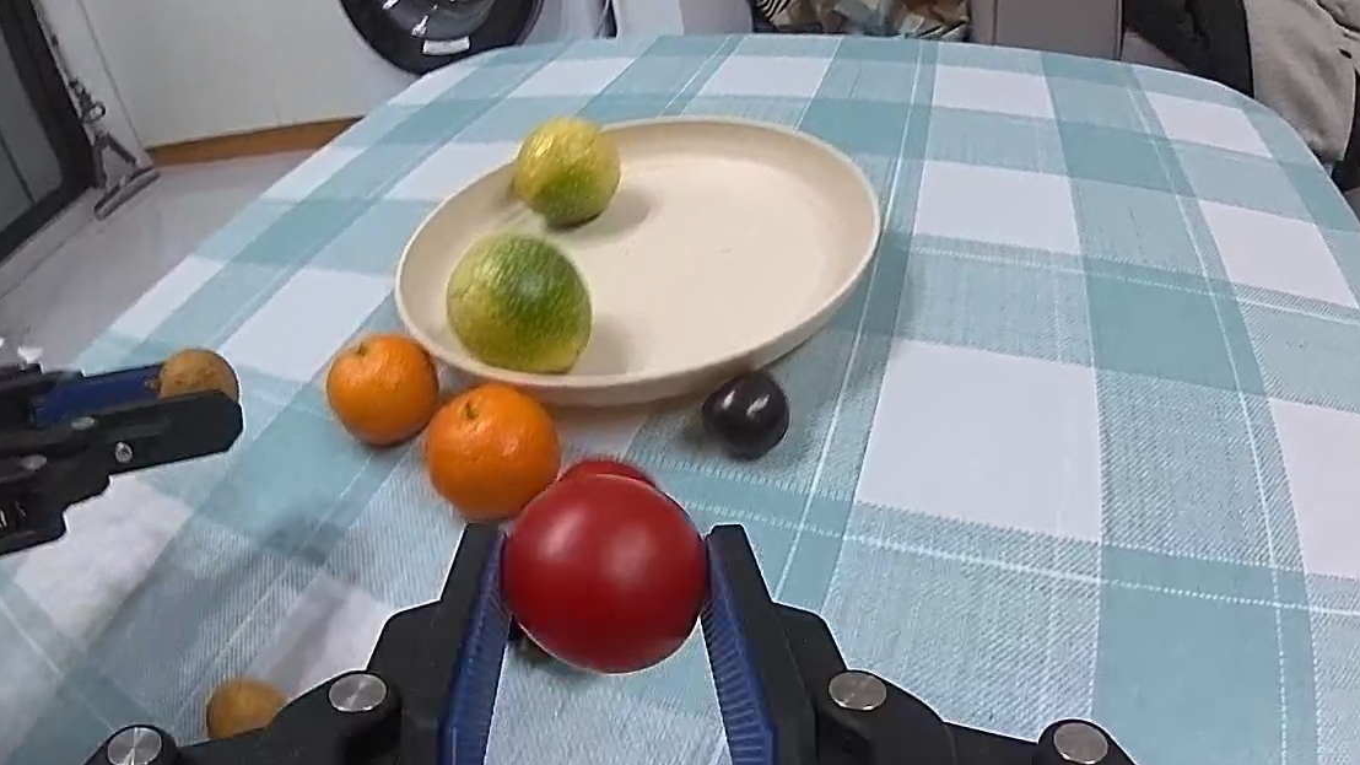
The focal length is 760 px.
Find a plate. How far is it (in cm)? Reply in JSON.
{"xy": [734, 236], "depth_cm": 31.8}
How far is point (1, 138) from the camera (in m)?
1.708
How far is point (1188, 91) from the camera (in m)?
0.374
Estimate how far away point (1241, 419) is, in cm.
19.0
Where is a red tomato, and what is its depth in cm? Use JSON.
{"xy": [604, 569], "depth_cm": 10.2}
